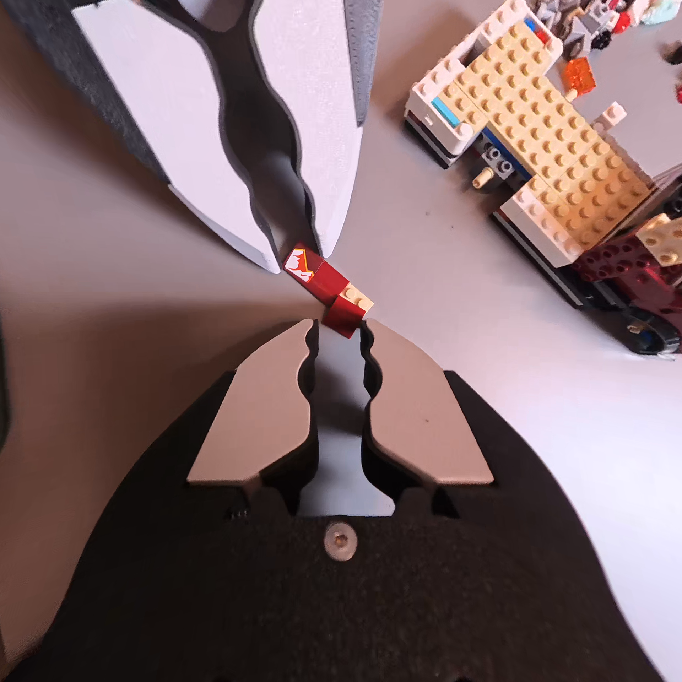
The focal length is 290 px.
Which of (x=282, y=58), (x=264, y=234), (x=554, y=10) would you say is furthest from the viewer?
(x=554, y=10)

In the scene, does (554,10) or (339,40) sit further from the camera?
(554,10)

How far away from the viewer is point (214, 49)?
0.482 ft

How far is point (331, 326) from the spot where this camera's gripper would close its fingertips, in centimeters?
0.5

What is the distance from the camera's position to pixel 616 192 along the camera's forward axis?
0.426 ft

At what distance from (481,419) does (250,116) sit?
6.90 inches

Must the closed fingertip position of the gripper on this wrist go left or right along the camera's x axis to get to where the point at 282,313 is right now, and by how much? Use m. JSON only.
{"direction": "left", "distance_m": 0.030}

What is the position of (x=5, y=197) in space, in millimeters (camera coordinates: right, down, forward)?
(-171, -73, 146)

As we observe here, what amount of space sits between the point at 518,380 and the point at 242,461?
14.2 cm

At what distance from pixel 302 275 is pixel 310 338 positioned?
4.3cm

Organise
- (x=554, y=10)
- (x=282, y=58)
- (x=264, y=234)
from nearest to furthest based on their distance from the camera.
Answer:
(x=282, y=58), (x=264, y=234), (x=554, y=10)

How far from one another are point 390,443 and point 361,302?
85 mm

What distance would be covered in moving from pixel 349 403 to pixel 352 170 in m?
0.106

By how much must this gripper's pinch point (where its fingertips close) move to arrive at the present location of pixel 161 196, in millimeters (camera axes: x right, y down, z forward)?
(-92, -66, 3)

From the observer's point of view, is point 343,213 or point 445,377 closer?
point 445,377

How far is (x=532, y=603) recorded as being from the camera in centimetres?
4.3

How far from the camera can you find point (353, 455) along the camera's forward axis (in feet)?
0.487

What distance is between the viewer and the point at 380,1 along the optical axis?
82mm

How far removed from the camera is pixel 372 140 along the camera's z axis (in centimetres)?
14.8

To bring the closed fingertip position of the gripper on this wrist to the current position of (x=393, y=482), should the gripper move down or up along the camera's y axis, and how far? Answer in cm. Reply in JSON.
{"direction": "down", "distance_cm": 4.3}

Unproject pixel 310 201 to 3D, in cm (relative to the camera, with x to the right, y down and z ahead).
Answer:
(-1.2, -5.6, 11.5)

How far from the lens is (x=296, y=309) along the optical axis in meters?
0.148

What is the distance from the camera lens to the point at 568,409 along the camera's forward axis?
0.149 meters

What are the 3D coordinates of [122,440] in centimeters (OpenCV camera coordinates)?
(-11.2, 5.1, 14.7)

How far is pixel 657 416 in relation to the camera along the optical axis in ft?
0.490

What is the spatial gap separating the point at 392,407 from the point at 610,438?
0.147 m

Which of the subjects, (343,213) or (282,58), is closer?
(282,58)
